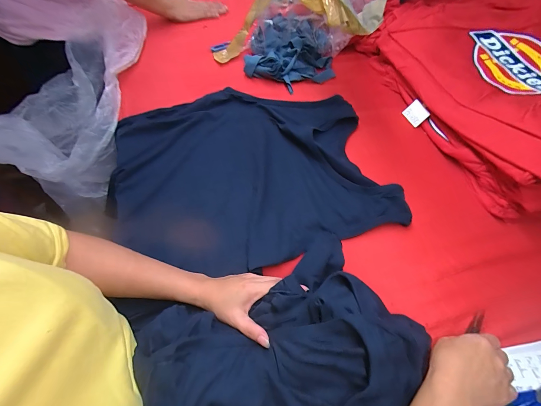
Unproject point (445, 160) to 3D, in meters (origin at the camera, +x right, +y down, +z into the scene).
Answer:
(0.380, -0.093, 0.566)

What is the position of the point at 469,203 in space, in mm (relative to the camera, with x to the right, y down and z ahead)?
(387, 2, 505)

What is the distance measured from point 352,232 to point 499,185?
0.979ft

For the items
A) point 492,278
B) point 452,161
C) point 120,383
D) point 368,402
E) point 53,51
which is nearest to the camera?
point 120,383

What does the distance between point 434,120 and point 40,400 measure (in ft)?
2.441

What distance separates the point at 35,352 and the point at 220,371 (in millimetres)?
183

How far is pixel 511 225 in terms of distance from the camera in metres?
0.490

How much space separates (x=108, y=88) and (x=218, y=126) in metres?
0.255

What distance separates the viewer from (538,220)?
0.491 m

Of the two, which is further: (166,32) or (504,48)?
(166,32)

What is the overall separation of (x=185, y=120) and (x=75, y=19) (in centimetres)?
46.8

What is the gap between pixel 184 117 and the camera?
58.1 centimetres

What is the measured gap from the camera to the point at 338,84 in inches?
26.88

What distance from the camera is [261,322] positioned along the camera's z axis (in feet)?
1.149

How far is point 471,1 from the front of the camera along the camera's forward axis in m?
0.633

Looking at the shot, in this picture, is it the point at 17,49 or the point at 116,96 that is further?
the point at 17,49

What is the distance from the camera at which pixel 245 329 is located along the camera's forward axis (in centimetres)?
34.6

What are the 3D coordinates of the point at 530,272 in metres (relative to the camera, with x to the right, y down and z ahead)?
(0.449, 0.121, 0.450)

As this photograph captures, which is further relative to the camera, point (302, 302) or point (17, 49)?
point (17, 49)

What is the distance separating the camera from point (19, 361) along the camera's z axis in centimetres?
17.6

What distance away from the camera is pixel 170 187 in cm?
52.0

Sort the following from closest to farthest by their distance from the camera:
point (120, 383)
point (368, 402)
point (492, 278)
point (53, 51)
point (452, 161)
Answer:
point (120, 383) → point (368, 402) → point (492, 278) → point (452, 161) → point (53, 51)

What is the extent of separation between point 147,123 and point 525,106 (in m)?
0.740
